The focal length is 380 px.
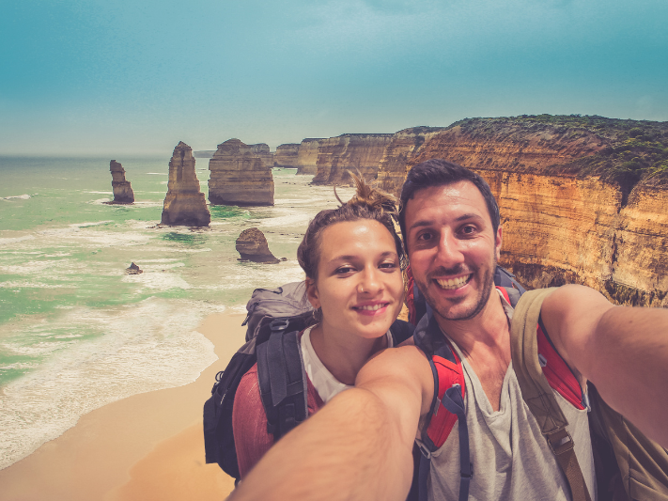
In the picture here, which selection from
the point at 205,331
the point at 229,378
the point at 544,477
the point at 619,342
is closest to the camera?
the point at 619,342

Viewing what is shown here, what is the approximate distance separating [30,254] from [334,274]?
32.0 meters

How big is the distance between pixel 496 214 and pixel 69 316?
1790 centimetres

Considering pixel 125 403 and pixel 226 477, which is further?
pixel 125 403

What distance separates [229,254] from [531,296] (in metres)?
27.0

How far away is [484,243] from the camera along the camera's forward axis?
2052mm

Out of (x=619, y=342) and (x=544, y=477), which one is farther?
(x=544, y=477)

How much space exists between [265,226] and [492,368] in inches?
1491

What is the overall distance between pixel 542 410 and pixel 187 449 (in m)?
8.04

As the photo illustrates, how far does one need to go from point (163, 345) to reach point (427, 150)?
13.7 meters

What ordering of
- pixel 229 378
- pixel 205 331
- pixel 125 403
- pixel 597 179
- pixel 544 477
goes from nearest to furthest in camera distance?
pixel 544 477 → pixel 229 378 → pixel 125 403 → pixel 597 179 → pixel 205 331

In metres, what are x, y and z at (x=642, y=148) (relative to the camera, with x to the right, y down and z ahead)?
(9.89, -3.25, 12.09)

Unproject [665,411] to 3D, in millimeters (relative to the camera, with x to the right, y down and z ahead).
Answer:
(935, 453, 1061)

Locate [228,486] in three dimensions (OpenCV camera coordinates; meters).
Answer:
(-1.86, 4.19, 6.89)

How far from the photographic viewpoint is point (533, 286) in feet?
43.3

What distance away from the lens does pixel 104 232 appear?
3448 cm

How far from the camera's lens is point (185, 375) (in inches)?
421

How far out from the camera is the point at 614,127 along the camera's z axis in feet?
50.9

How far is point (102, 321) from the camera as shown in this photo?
14.9 meters

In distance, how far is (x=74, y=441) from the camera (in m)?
8.13

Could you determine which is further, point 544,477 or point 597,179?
point 597,179

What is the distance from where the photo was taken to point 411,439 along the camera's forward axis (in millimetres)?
1348

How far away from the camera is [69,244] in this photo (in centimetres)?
2958
